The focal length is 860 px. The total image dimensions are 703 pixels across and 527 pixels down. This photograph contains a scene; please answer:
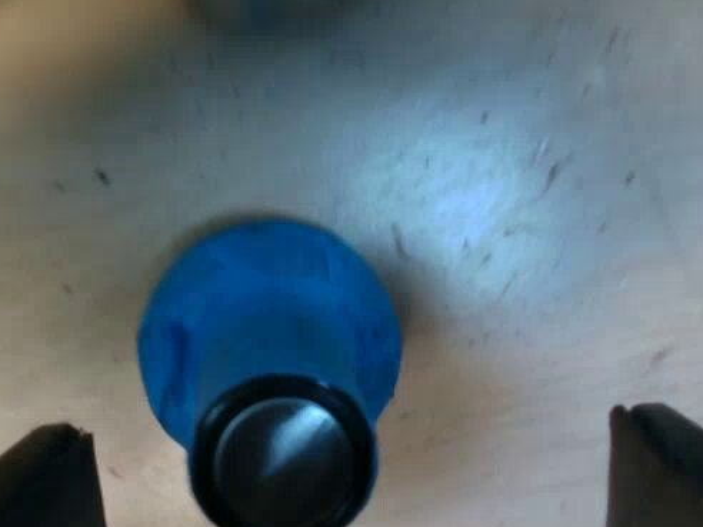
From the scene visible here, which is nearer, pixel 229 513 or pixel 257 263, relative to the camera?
pixel 229 513

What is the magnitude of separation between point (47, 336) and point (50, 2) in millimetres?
62

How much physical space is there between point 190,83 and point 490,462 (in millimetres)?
98

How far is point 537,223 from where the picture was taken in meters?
0.175

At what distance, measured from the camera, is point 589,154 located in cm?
17.4

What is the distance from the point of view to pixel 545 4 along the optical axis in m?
0.166

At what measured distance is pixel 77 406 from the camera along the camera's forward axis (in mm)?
170

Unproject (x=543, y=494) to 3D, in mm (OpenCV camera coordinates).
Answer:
(41, 50, 187)

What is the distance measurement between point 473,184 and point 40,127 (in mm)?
82

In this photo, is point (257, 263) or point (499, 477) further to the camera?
point (499, 477)

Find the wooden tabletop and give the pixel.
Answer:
(549, 213)

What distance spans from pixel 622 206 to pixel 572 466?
0.056m

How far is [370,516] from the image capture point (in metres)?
0.182

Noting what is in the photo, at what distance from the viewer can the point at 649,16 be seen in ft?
0.556

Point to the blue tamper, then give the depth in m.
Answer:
[270, 320], 0.132 m

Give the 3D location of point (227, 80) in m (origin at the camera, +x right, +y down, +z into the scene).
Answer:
(-0.023, -0.034, 0.162)

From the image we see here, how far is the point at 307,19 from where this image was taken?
0.161 m

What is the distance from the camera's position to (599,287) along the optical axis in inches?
7.06

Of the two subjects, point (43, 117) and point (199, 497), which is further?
point (43, 117)
